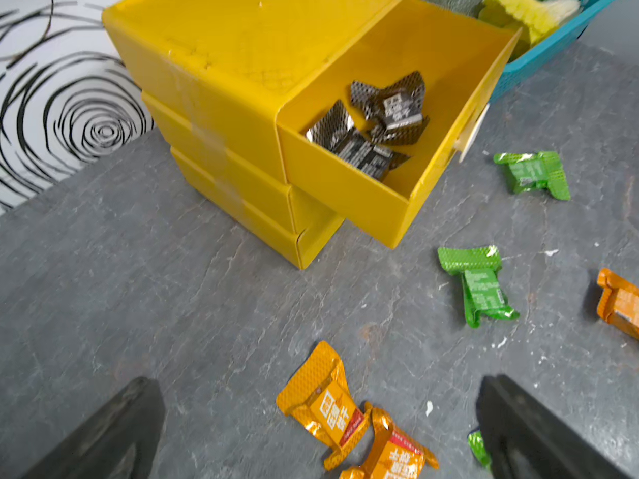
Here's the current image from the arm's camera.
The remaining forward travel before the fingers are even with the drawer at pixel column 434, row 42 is 27.7 cm.
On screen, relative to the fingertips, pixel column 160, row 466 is lower.
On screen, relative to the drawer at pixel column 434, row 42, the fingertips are lower.
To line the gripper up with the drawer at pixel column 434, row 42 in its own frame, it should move 10.8 cm right and 6.5 cm up.
